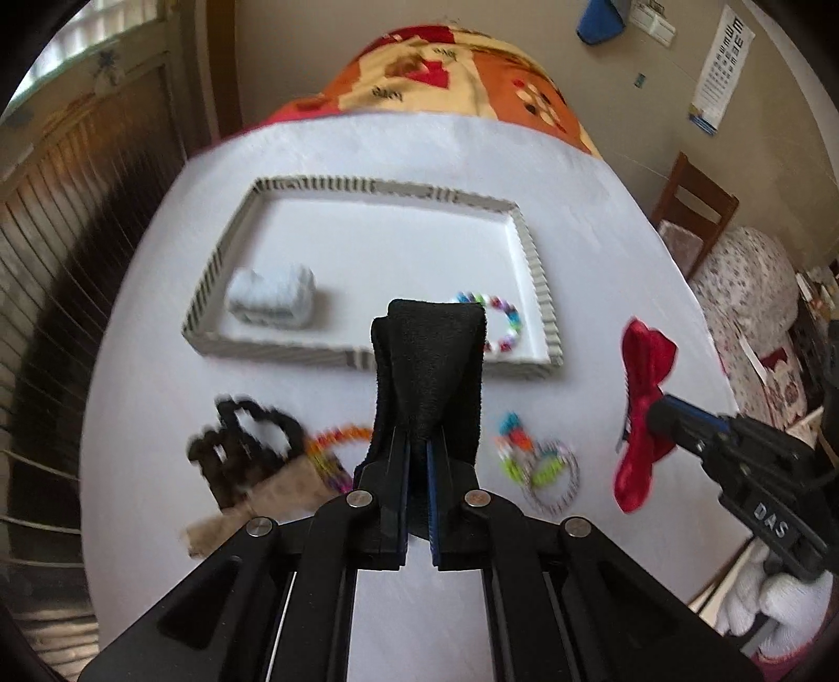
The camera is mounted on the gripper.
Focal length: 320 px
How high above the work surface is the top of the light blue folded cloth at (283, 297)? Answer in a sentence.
It reaches 4.1 cm.
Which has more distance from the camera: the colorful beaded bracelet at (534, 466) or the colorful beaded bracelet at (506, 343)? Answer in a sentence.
It would be the colorful beaded bracelet at (506, 343).
